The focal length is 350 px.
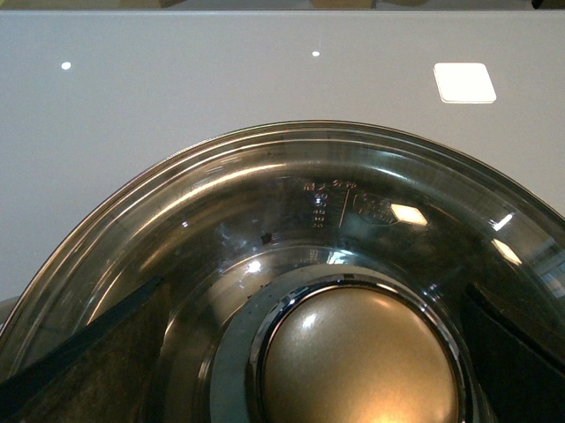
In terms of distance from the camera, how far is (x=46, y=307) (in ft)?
0.428

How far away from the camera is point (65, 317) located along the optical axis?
0.444ft

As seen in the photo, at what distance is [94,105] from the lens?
393 millimetres

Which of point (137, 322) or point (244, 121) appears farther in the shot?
point (244, 121)

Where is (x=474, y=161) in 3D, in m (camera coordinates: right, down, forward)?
(0.092, -0.026, 0.167)

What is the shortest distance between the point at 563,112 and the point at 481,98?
0.268ft

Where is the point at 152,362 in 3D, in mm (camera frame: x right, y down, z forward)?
(-33, 37, 89)

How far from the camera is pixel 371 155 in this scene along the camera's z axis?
172mm

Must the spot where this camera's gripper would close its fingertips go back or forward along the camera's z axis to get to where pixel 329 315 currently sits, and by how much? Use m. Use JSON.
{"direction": "back", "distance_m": 0.026}

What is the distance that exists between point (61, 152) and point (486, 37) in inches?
20.07

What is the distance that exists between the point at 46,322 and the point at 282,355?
0.105 metres

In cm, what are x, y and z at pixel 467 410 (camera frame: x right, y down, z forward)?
(4.2, 4.4, 7.9)

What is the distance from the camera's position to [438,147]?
6.68 inches

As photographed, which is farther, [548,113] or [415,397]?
[548,113]

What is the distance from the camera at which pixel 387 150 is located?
172 mm

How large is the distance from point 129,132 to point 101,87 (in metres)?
0.088

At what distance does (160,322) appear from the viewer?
9.1 cm

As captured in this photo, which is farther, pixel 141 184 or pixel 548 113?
pixel 548 113

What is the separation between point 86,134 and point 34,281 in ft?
0.951

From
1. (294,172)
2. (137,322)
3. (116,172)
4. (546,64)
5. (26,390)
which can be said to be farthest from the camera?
(546,64)

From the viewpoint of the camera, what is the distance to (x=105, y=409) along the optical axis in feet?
0.235

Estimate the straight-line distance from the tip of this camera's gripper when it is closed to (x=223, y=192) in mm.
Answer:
81

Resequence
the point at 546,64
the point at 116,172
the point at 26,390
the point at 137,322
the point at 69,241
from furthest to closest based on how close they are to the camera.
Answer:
the point at 546,64 → the point at 116,172 → the point at 69,241 → the point at 137,322 → the point at 26,390

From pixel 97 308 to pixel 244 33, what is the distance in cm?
41.1

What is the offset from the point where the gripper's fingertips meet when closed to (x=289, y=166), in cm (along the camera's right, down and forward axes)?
(-0.5, -4.5, 6.9)

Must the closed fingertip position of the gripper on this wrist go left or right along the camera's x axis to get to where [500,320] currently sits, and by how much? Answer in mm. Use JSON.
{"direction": "right", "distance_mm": 42}

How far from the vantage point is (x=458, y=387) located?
78 millimetres
